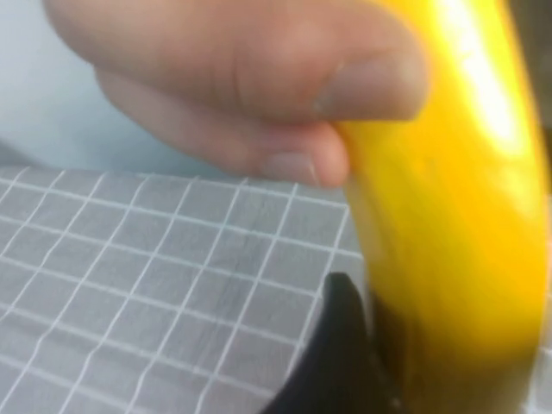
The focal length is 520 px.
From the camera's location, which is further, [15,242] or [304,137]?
[15,242]

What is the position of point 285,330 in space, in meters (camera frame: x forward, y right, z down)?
(0.421, 0.009, 0.091)

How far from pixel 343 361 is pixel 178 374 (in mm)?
367

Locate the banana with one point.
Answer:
[456,216]

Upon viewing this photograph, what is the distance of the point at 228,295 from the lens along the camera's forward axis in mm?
461

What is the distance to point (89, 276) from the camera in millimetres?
505

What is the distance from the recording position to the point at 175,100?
3.97 inches

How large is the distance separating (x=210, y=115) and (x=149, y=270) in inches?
16.37

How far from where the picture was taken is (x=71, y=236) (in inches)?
21.38

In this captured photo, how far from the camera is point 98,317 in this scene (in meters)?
0.473

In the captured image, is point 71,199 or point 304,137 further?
point 71,199

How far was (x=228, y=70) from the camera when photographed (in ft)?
0.268

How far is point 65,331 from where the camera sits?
1.541 feet

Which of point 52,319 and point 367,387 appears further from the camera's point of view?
point 52,319

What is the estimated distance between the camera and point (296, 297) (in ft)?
1.449

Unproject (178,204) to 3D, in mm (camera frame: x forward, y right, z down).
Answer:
(544, -100, -14)

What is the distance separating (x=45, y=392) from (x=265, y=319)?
0.626ft
